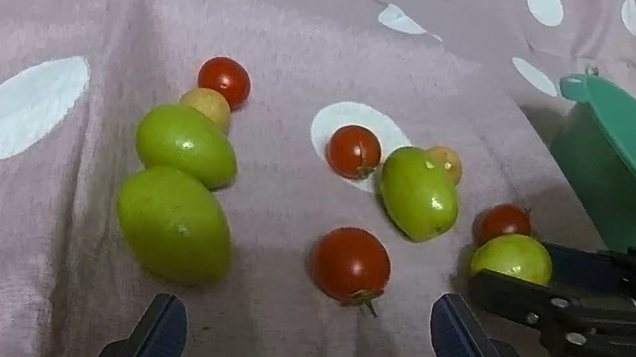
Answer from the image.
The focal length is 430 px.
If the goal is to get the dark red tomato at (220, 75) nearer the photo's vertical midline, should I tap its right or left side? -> left
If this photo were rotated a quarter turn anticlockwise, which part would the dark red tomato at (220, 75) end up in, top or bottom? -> bottom
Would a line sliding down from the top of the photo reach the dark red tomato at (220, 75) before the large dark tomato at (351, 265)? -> yes
